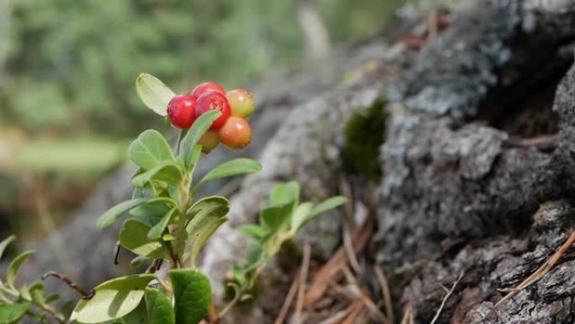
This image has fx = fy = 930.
the green leaf located at x=205, y=221 size along longest axis: 2 cm
required jaw opening for the berry cluster: 2 cm
the moss clump span: 3 cm
lens-to-moss clump distance: 35 cm
measured depth of the green leaf located at x=205, y=221: 24 cm
